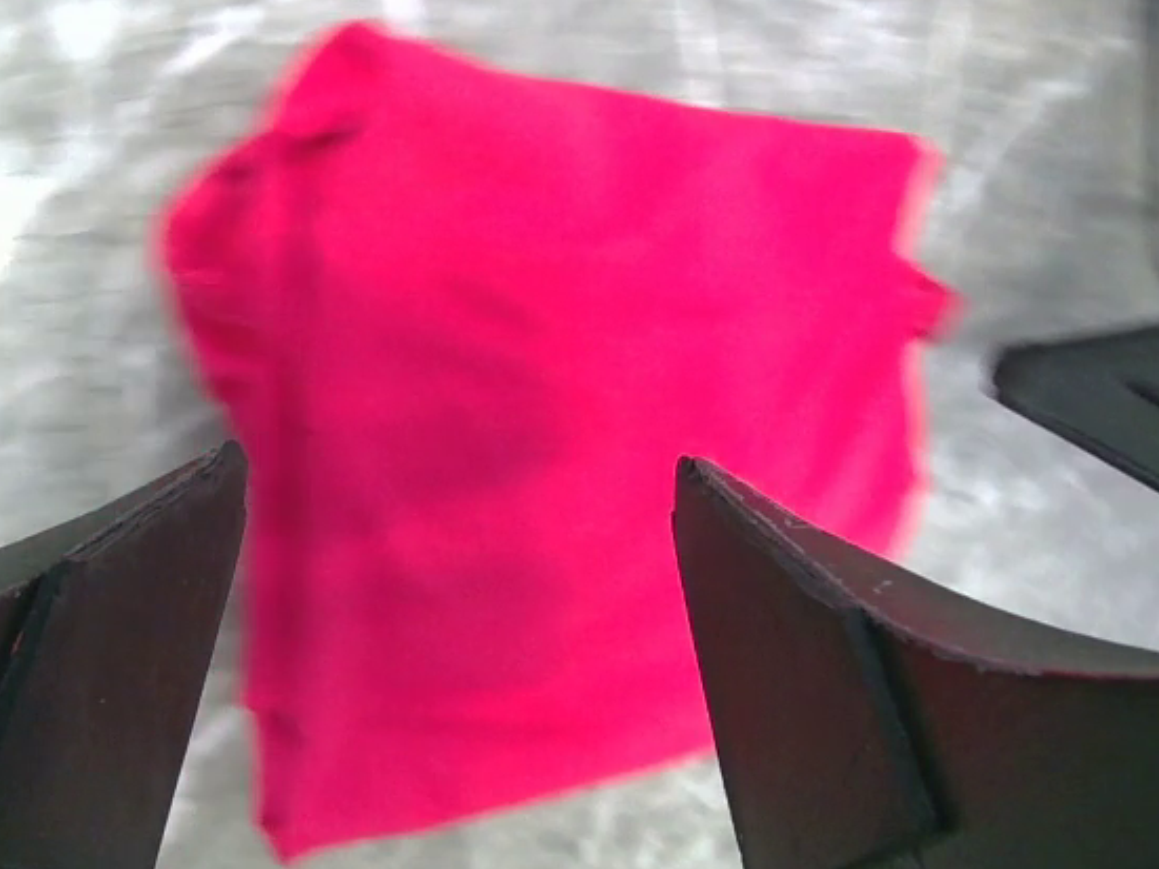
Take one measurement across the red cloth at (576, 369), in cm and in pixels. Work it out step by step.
True size ≈ 21.5 cm
Edge pixels: (526, 79), (646, 767)
Size in the image = sqrt((646 - 526)^2 + (767 - 79)^2) = 698 px
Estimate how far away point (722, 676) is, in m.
0.12
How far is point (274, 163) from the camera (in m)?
0.20
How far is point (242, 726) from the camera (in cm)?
22.2
